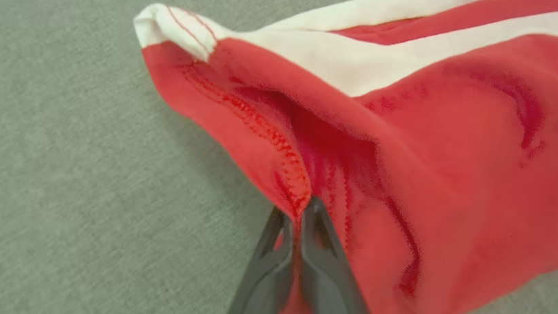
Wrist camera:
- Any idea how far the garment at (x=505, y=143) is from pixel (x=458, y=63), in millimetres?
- 40 mm
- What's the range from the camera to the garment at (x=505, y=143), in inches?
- 5 in
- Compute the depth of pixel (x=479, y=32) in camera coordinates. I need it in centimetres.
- 17 cm
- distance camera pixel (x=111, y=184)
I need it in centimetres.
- 15 cm
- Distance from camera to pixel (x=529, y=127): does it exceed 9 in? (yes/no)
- no
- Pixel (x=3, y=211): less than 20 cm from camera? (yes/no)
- yes
